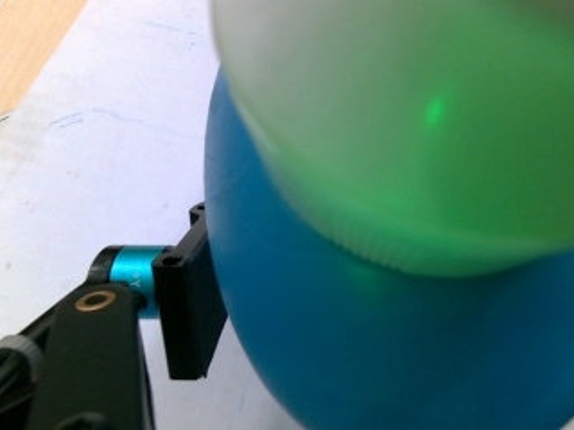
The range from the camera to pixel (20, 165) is 25 centimeters.
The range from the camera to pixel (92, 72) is 26 centimeters.
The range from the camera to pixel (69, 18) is 31 centimeters.
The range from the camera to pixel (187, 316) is 9 centimeters.
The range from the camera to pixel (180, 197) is 23 centimeters.
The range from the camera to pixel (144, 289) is 9 centimeters.
